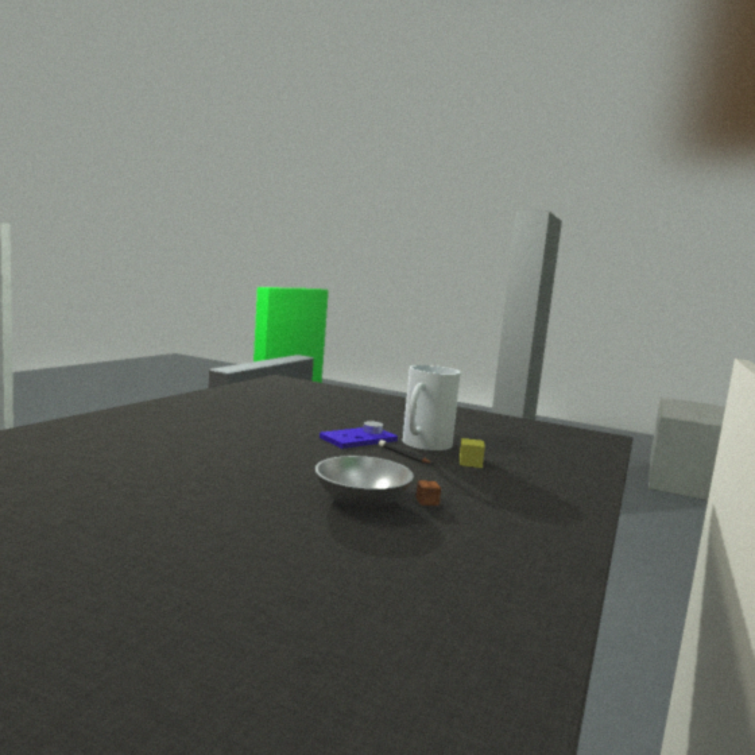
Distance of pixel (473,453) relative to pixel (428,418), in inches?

4

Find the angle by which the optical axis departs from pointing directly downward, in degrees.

80

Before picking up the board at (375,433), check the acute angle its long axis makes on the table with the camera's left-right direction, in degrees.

38

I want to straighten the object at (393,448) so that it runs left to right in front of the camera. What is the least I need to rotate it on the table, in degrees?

49

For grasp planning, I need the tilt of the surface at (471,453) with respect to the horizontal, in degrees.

90

